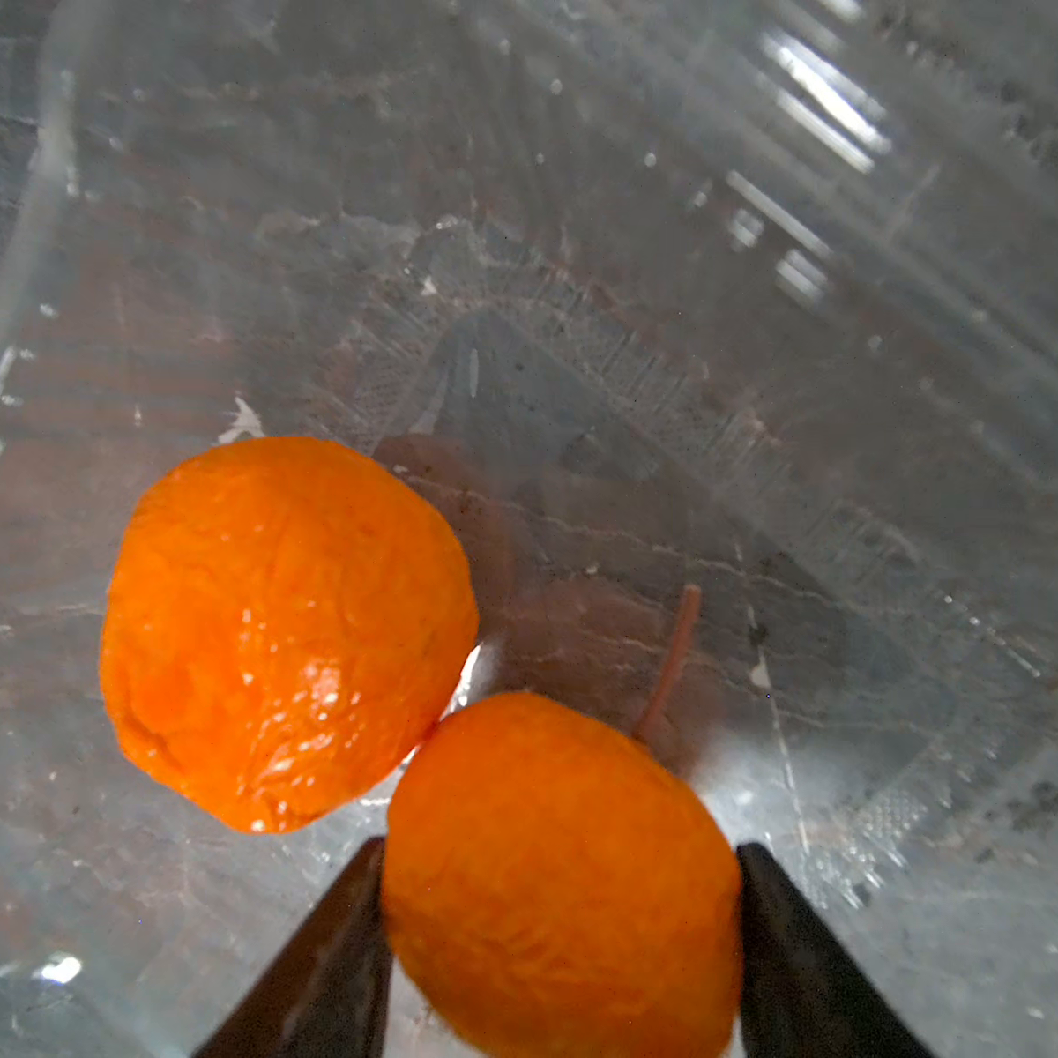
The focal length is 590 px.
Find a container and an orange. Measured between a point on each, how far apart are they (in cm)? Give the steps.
Container: pixel (828, 310), depth: about 9.8 cm
Orange: pixel (294, 614), depth: about 7.9 cm
Offset in the image plane: about 9.1 cm
Depth offset = 9.8 - 7.9 = 1.9 cm
Total distance = sqrt(offset in the image plane^2 + depth offset^2) = sqrt(9.1^2 + 1.9^2) = 9.3 cm
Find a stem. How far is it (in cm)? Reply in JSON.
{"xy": [693, 592], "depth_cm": 11.0}
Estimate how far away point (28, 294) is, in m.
0.121
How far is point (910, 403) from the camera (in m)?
0.099
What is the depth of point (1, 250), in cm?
12.1
